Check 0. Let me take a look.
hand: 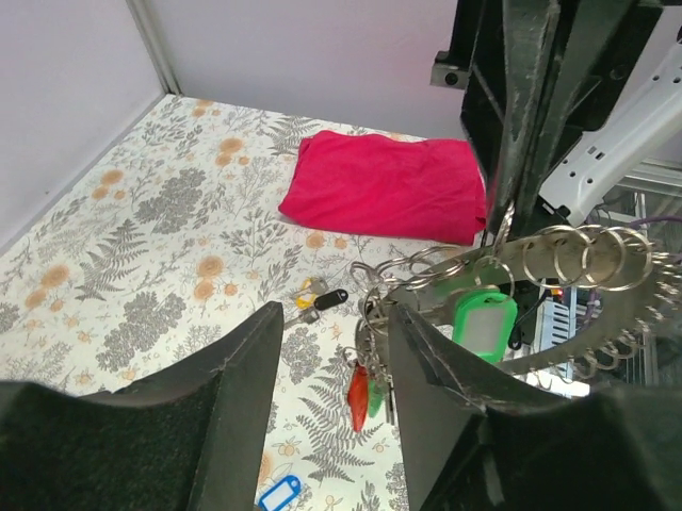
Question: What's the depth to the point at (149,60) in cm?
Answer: 86.5

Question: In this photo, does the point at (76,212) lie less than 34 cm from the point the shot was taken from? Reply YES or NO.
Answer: NO

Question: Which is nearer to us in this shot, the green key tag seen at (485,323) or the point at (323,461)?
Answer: green key tag seen at (485,323)

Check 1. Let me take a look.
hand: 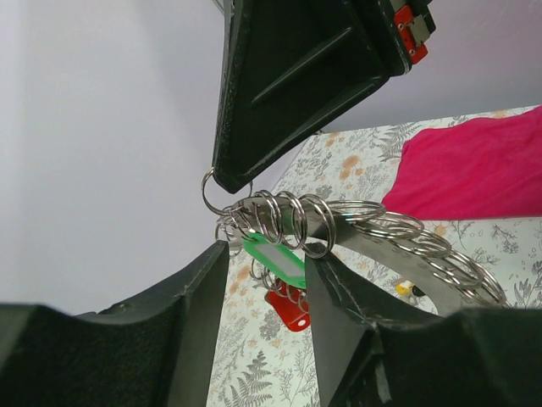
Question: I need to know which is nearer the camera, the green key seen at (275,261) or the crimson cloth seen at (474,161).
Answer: green key

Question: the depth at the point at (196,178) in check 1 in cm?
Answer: 83.7

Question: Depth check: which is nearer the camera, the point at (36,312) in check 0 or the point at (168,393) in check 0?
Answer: point at (168,393) in check 0

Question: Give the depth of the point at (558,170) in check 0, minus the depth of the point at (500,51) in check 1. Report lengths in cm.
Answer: -12.6

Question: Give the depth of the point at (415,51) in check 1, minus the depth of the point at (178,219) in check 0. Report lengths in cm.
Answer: -55.1

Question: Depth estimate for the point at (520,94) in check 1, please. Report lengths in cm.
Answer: 60.0

